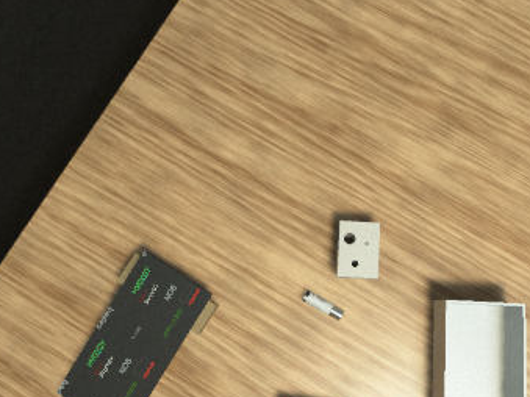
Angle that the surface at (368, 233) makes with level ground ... 1°
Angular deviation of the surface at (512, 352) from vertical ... 1°
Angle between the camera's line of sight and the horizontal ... 80°
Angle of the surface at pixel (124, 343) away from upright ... 81°
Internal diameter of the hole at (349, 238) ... 1.3 centimeters
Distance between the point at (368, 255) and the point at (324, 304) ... 8.0 centimeters
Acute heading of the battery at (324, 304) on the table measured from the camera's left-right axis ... 30°
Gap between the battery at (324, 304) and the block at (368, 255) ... 2.9 centimeters
